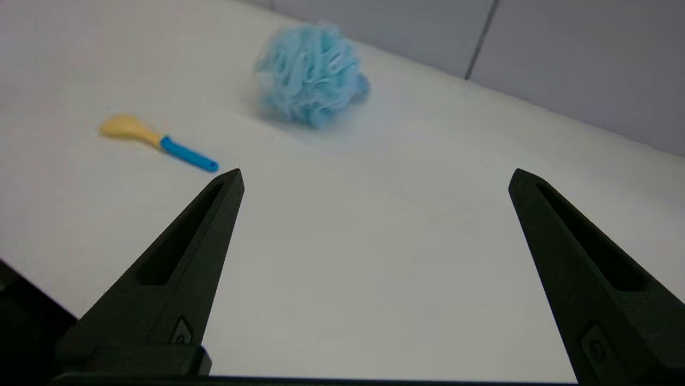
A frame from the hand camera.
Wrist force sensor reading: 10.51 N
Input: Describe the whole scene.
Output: A white tabletop fills most of the view, with a fluffy light blue puff near the back and a small spoon-like utensil with a blue handle on the left. Two black gripper fingers reach in from the lower corners with nothing between them. Behind the table is a plain grey panelled surface with a dark seam.
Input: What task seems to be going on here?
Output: The open gripper may be about to pick up something from the white surface.
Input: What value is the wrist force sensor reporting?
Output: 10.51 N
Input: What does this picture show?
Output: A robot gripper's two dark fingers are open over a white surface holding a light blue mesh puff and a small yellow and blue utensil that looks like a spoon.
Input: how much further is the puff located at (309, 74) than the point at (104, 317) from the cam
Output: 37.7 centimeters
